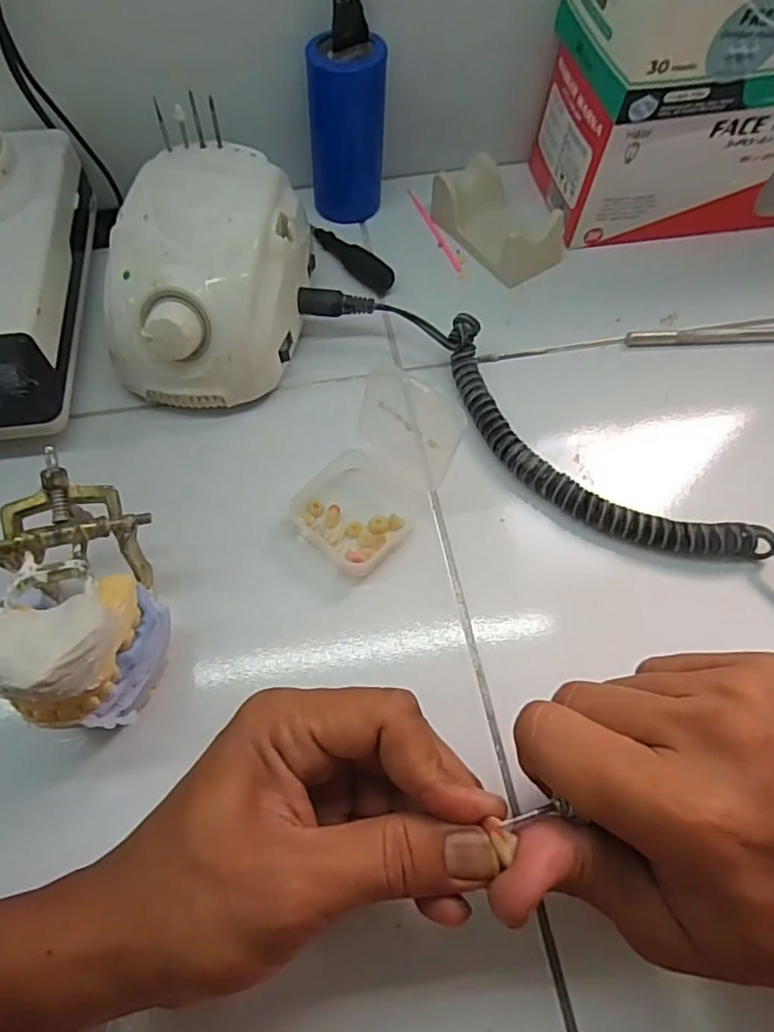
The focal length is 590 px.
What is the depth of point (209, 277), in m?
0.302
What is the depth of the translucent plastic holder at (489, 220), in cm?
40.9
